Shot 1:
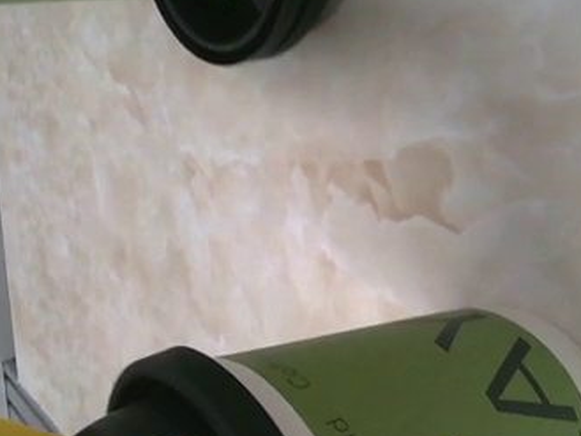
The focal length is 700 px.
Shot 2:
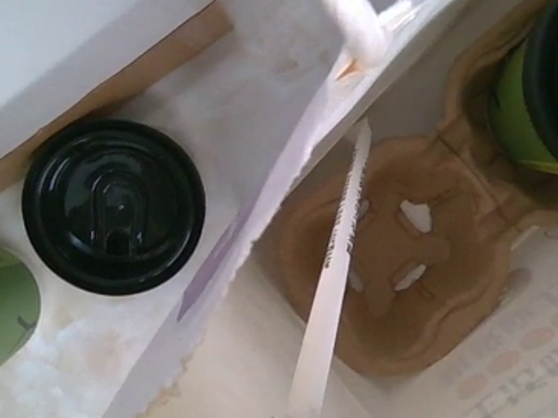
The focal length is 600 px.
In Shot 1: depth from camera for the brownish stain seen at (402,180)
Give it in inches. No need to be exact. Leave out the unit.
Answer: 9
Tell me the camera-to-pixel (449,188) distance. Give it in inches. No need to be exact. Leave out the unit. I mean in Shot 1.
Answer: 8
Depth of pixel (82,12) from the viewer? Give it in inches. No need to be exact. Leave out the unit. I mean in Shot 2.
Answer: 13
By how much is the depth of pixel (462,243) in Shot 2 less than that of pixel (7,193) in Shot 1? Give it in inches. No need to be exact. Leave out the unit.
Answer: 12
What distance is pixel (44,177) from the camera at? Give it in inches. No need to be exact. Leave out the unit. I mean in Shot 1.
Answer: 21
